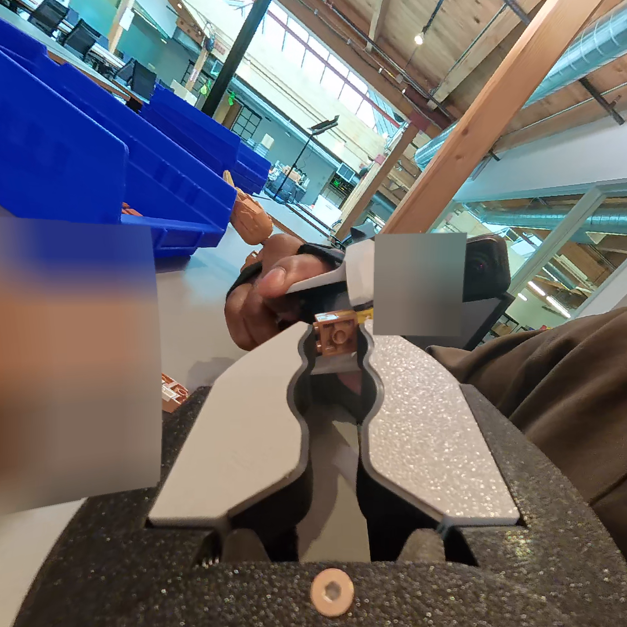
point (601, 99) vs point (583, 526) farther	point (601, 99)
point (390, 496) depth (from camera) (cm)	6.4
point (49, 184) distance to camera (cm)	29.4
